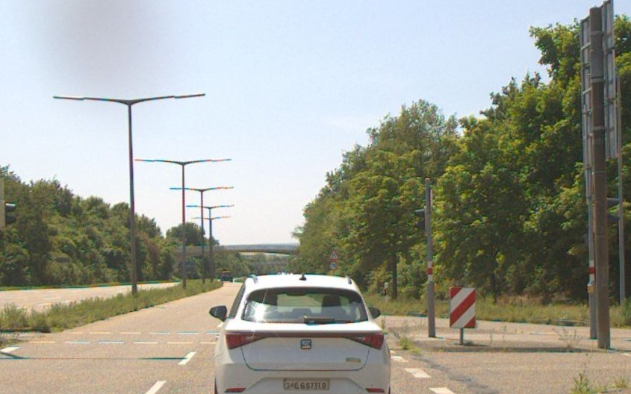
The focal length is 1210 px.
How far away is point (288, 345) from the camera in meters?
10.7

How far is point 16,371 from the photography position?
18.2m

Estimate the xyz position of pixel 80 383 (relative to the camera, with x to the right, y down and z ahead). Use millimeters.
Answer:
(-3160, 2394, 16107)

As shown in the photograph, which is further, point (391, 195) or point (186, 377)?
point (391, 195)

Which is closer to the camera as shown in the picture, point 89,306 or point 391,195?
point 89,306

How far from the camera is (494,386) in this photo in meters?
15.8

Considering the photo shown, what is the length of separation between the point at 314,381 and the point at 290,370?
23 cm

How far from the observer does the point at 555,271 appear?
52.3 m

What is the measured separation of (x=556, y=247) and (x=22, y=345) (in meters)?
27.6

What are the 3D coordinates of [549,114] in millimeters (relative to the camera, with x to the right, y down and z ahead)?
(9202, -3062, 47492)

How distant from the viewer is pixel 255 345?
1074cm

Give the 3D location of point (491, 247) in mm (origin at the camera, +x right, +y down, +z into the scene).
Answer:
(7180, 1969, 49118)

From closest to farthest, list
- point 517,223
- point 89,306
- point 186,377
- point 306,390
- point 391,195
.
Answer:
point 306,390, point 186,377, point 89,306, point 517,223, point 391,195

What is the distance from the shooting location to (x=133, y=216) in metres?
54.7

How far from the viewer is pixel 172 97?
54.9m

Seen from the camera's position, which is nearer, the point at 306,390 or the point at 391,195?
the point at 306,390

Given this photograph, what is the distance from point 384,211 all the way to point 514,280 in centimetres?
701

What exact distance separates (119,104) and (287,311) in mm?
45074

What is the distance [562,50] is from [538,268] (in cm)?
993

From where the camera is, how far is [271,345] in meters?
10.7

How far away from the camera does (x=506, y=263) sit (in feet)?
159

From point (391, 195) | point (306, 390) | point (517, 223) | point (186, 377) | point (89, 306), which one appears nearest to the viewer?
point (306, 390)

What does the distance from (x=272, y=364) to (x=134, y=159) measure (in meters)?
45.0
